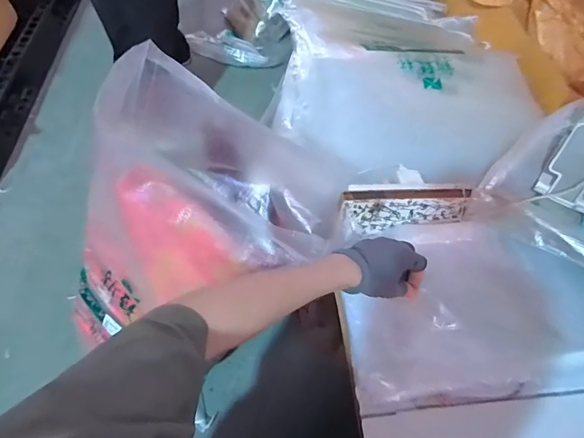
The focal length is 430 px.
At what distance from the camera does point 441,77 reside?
1.006 m

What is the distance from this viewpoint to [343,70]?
96.3cm

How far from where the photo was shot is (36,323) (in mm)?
1017

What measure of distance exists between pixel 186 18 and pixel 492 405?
6.034 feet

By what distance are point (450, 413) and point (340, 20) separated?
3.322ft

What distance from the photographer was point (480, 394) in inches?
20.30

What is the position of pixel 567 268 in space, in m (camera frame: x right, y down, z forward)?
(0.358, 0.064, 0.556)

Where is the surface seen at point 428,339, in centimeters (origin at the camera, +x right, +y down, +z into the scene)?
(17.9, 15.8, 56.1)

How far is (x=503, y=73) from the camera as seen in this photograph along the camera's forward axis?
1.116m

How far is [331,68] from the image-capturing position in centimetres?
95.7

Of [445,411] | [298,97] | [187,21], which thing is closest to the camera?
[445,411]

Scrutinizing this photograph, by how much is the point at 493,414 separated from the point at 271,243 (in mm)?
327

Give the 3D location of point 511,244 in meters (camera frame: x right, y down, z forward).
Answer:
(0.312, 0.036, 0.607)

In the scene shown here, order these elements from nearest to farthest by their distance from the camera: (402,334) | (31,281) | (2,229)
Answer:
(402,334)
(31,281)
(2,229)

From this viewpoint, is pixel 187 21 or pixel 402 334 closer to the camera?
pixel 402 334

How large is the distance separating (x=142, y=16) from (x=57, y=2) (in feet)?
3.176

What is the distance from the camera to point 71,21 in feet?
5.846

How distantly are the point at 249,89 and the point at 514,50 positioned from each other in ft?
3.117

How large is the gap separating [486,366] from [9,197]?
133.2 centimetres

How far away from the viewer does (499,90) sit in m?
1.016

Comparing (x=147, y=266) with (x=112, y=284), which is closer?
(x=147, y=266)

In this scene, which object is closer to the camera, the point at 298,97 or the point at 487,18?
the point at 298,97

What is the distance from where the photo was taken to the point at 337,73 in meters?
0.953
